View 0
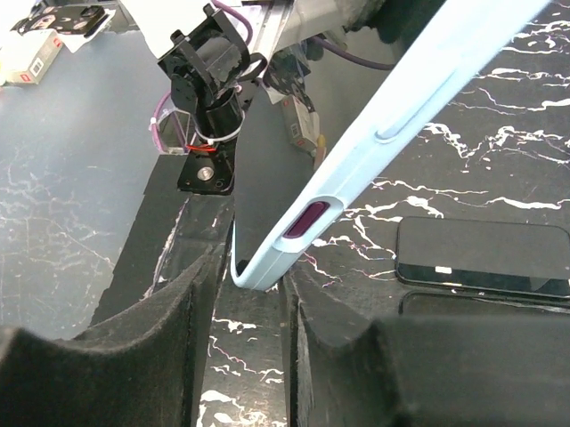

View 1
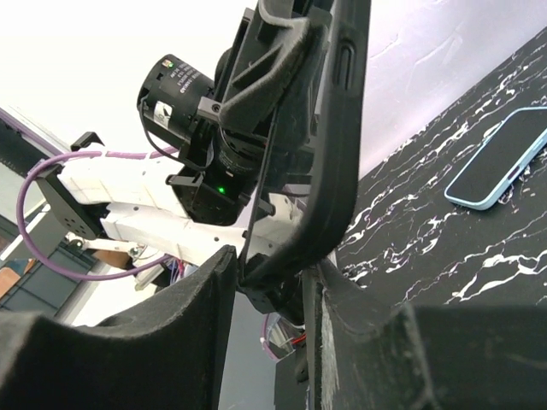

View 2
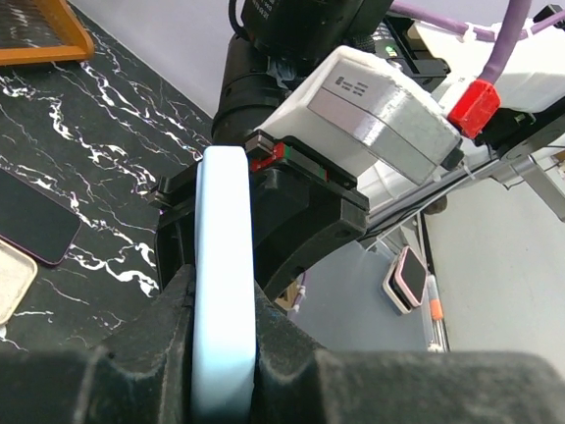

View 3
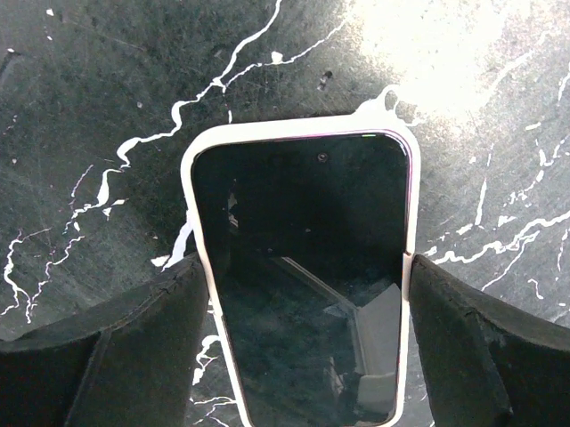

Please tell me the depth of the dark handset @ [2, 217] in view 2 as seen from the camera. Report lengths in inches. Looks like 15.3 inches.
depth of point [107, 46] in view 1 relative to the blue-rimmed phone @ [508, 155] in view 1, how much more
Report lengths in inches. The gap is 9.0 inches.
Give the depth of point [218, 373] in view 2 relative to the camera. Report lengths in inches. Maybe 3.0 inches.
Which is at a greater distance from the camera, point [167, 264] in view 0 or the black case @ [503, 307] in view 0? Point [167, 264] in view 0, by depth.
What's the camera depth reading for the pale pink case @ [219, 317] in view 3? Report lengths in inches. That's 6.3 inches.
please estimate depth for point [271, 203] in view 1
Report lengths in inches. 5.7 inches.
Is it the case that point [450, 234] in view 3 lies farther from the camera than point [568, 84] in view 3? Yes
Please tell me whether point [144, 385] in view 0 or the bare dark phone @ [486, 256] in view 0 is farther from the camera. The bare dark phone @ [486, 256] in view 0 is further away.
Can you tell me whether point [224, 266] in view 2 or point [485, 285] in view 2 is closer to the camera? Point [224, 266] in view 2.
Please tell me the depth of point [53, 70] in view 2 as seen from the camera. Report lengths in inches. The depth is 21.2 inches.
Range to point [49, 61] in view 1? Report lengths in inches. Somewhere near 26.3 inches.
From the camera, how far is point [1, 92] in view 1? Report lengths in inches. 27.7 inches or so.
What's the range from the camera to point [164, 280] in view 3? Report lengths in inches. 4.5 inches or so.
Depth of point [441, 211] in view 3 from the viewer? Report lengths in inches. 5.5 inches from the camera.
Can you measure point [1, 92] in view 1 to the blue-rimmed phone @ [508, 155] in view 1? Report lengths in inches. About 33.2 inches.
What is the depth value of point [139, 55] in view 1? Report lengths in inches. 25.7 inches from the camera.
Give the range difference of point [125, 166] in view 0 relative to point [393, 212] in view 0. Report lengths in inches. My estimate is 3.8 inches.
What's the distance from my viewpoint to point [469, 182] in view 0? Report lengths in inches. Looks like 16.1 inches.
